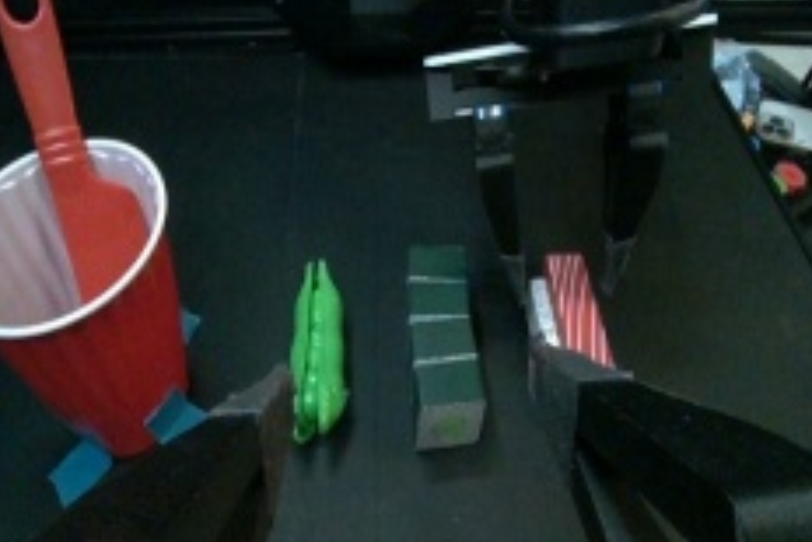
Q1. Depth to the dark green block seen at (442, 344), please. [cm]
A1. Around 33.7 cm.

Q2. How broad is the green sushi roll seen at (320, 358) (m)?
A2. Around 0.036 m, I'd say.

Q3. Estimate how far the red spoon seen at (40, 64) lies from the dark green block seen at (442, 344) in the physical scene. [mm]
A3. ~247 mm

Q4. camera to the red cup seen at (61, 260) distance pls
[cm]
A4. Around 32.2 cm.

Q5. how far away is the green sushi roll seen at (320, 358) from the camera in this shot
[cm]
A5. I'd estimate 34.6 cm.

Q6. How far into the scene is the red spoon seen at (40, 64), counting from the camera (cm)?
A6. I'd say 28.2 cm.

